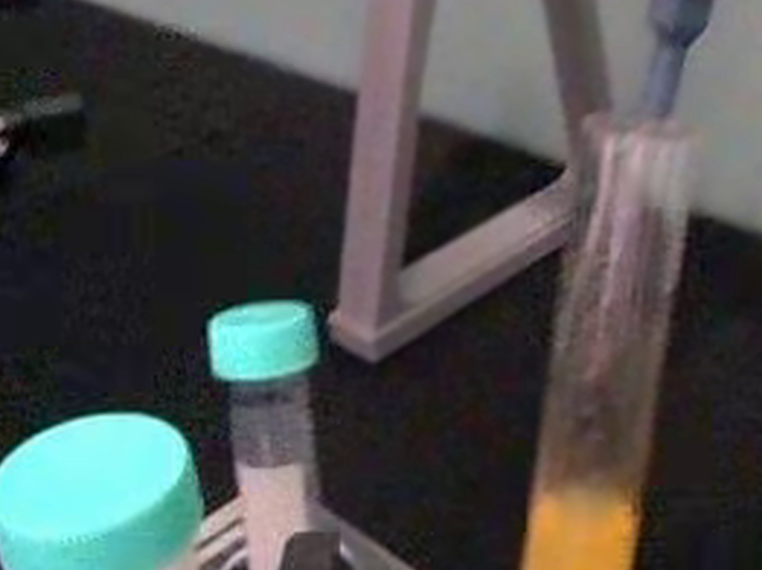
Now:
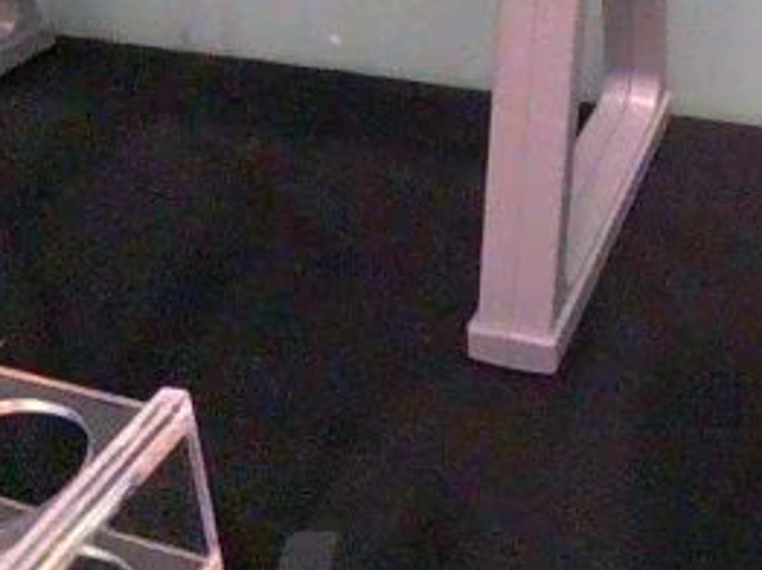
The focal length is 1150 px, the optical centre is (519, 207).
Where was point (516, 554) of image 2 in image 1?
out of view
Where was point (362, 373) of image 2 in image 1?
out of view
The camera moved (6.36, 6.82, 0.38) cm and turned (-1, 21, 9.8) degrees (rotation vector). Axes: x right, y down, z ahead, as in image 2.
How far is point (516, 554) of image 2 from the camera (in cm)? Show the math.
Same point in image 1: out of view, so can't triangulate
Depth ≈ 25.8 cm
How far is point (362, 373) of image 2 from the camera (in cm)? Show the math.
Same point in image 1: out of view, so can't triangulate
Depth ≈ 31.2 cm
